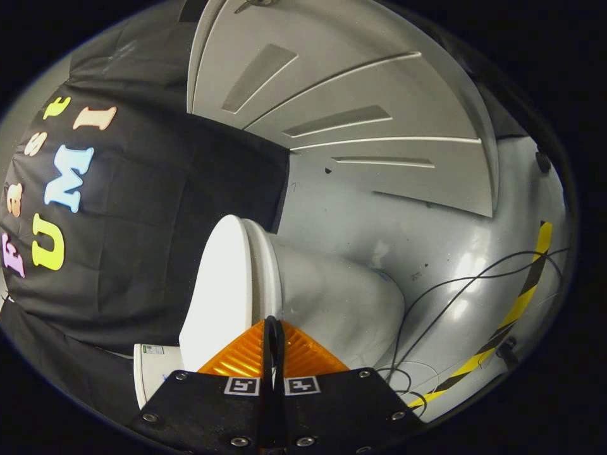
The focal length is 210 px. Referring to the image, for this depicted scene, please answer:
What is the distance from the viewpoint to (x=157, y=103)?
0.742 meters

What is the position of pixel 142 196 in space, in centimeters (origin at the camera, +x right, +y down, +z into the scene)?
(-77.1, -18.9, 77.8)

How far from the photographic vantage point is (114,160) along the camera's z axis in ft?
2.163

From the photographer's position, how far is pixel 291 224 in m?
1.009

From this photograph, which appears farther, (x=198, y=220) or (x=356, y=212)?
(x=198, y=220)

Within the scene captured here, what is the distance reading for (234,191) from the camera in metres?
1.081

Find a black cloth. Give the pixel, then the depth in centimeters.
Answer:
[138,241], 77.1 centimeters

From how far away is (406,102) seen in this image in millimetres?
131

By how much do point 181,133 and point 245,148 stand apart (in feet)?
1.269

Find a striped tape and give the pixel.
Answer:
(517, 303)

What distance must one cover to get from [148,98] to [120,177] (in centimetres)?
56.8

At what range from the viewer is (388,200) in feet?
2.029

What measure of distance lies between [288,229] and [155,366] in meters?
0.866

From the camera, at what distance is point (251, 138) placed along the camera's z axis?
112.3 centimetres

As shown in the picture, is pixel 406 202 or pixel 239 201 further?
pixel 239 201

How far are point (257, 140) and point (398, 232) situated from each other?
3.323 feet

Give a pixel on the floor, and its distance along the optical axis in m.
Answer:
(365, 233), 0.673 m

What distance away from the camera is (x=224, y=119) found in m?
0.329

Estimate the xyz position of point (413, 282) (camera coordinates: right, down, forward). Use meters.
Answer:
(0.312, 0.168, 0.501)
